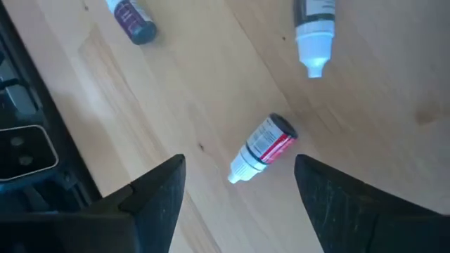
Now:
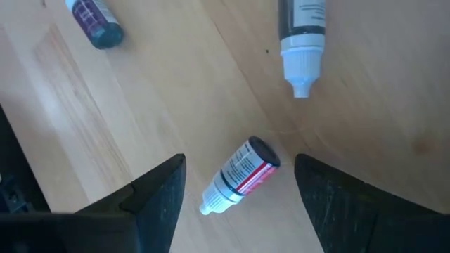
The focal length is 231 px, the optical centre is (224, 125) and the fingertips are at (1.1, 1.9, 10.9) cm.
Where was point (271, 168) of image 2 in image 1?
[290, 139]
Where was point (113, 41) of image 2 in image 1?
[148, 37]
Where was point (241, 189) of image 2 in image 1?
[264, 158]
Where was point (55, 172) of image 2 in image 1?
[99, 153]
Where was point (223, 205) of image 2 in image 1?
[249, 173]
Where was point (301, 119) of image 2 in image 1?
[315, 96]
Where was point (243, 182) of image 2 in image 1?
[266, 152]
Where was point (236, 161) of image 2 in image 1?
[259, 134]
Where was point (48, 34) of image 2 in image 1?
[91, 34]
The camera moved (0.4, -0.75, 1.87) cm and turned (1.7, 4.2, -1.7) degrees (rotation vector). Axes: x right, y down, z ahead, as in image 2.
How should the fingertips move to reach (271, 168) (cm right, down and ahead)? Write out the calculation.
Same point in image 1: (290, 139)
Lens distortion: small
With the camera's turn undone = (290, 139) rotated by (-1.7, -4.2, 1.7) degrees = (272, 147)
Disparity in y = 147 - 168 = -21 px
Pixels from centre = 147 - 125 = 22 px
Depth = (focal length * move down - pixels from centre * move ahead) / disparity = (231 * (-0.75) - 22 * 1.87) / (-21) = (-173.25 - 41.14) / (-21) = -214.39 / (-21) = 10.2 cm
Right of the camera = (x - centre x) * depth / focal length = (271 - 224) * 10.2 / 231 = 2.1 cm
Down from the camera = (y - centre y) * depth / focal length = (168 - 125) * 10.2 / 231 = 1.9 cm
Offset = (right, down, depth) - fingertips = (2.1, 1.9, 10.2) - (1.1, 1.9, 10.9) = (1.0, 0.0, -0.7) cm
Is that point where the fingertips would close? yes
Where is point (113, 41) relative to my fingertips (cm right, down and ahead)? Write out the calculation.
Same point in image 1: (148, 37)
Lens distortion: small
With the camera's turn undone = (148, 37) rotated by (-1.7, -4.2, 1.7) degrees = (132, 40)
Disparity in x = 132 - 113 = 19 px
Pixels from centre = 132 - 224 = -92 px
Depth = (focal length * move right - pixels from centre * move ahead) / disparity = (231 * 0.4 - (-92) * 1.87) / 19 = (92.4 - (-172.04)) / 19 = 264.44 / 19 = 13.9 cm
Right of the camera = (x - centre x) * depth / focal length = (113 - 224) * 13.9 / 231 = -6.7 cm
Down from the camera = (y - centre y) * depth / focal length = (41 - 125) * 13.9 / 231 = -5.1 cm
Offset = (right, down, depth) - fingertips = (-6.7, -5.1, 13.9) - (1.1, 1.9, 10.9) = (-7.8, -7.0, 3.0) cm
Is that point where the fingertips would close? no
